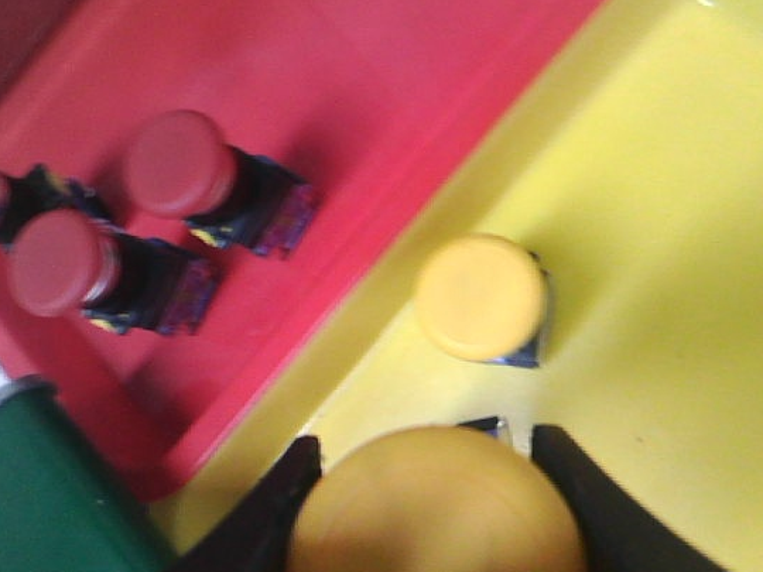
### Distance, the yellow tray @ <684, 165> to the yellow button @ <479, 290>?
~11.2 cm

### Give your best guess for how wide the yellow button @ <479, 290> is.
About 3.7 cm, judging by the image.

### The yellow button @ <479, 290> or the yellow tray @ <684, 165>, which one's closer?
The yellow button is closest.

